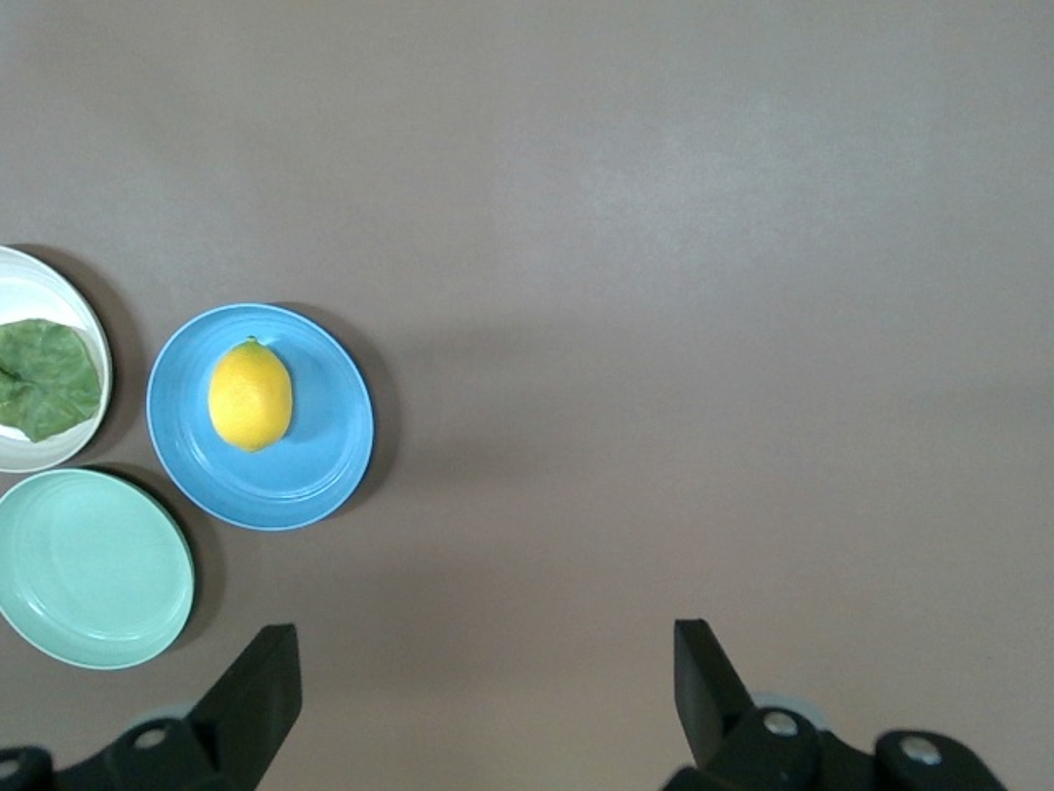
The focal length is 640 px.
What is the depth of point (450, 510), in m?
0.57
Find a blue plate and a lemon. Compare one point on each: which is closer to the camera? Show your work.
Blue plate: pixel (330, 463), depth ≈ 55.4 cm
Lemon: pixel (251, 396), depth ≈ 49.2 cm
Depths: 49.2 < 55.4
Answer: lemon
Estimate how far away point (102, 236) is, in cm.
53.8
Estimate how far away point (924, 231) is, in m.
0.49
